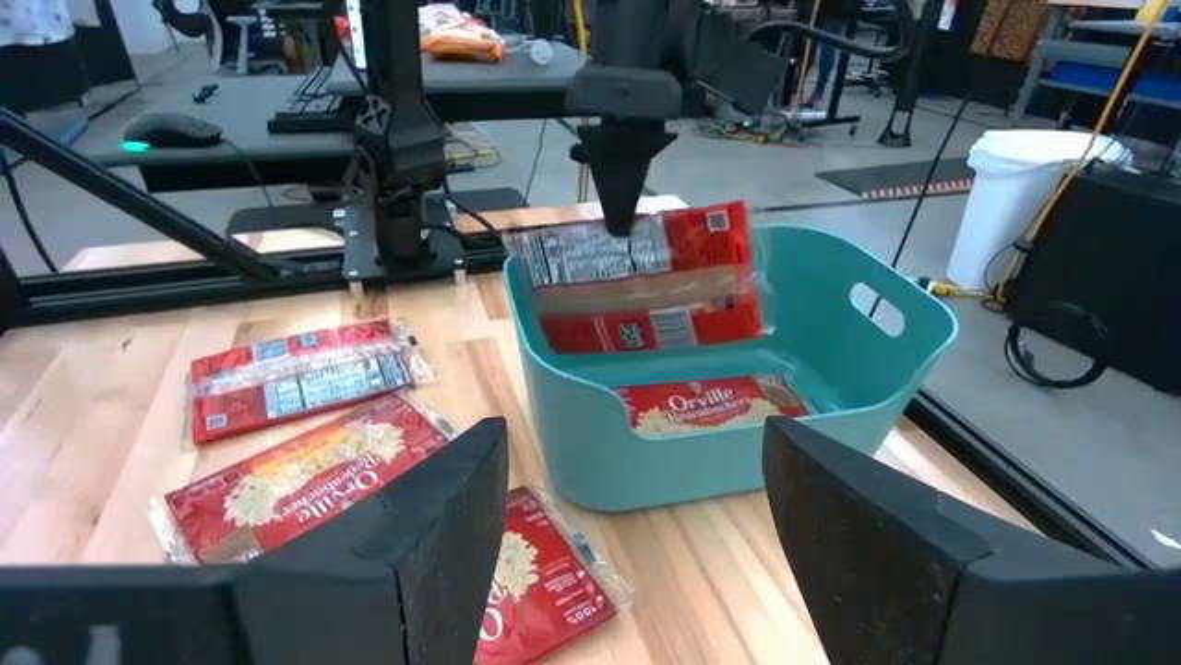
1. Measure the red popcorn bag for me, longest side.
Approx. 6.4 in.
2. For my lab report, what is the width of the red popcorn bag?
Approx. 3.4 in.
3. Based on this photo, what's the distance between the basket seen at [739, 462] and the red popcorn bag seen at [637, 278]?
Approx. 5.7 in.
4. Along the viewing direction, how far away is the basket?
Approx. 14.7 in.
